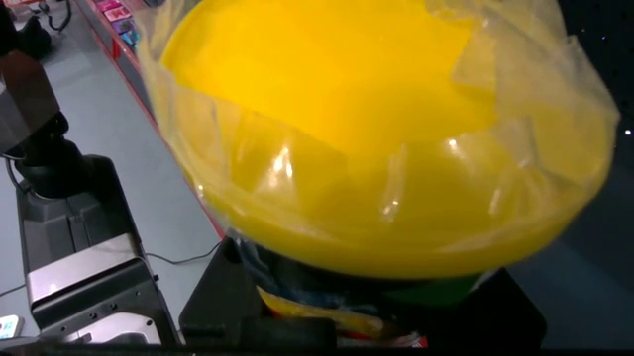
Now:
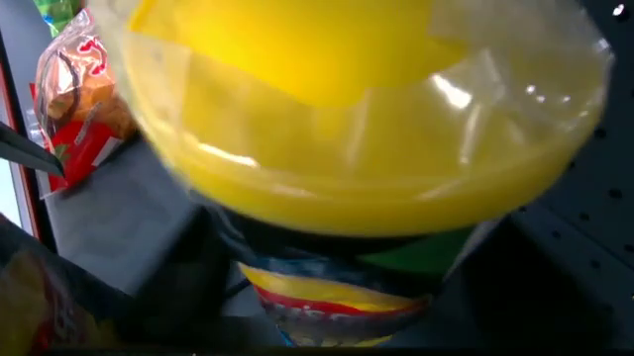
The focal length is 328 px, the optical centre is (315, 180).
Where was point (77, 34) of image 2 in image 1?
out of view
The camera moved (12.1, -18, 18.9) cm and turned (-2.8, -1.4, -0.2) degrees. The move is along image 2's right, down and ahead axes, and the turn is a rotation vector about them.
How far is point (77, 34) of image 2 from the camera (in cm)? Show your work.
Match in image 1: out of view, so can't triangulate
Estimated depth ≈ 29.4 cm
